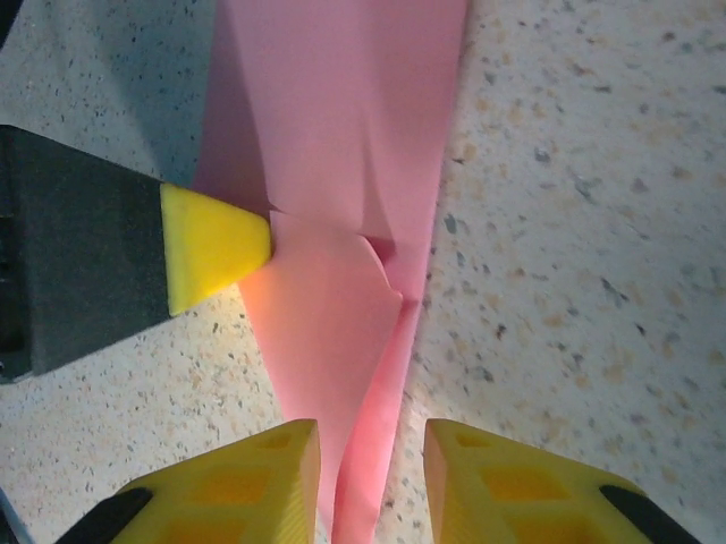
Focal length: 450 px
Question: Which of these is closer to the viewer: pixel x=636, y=93 or the folded salmon-pink paper plane @ x=342, y=147?
Answer: Pixel x=636, y=93

Question: As seen in the photo, which lies farther from the camera: pixel x=235, y=323 or the speckled desk @ x=567, y=227?
Answer: Pixel x=235, y=323

Question: does pixel x=435, y=40 exceed 8 centimeters in distance from the camera
True or false?
Answer: True

Question: Is it more than 10 centimeters from the camera to pixel x=117, y=132? True or false?
Answer: True

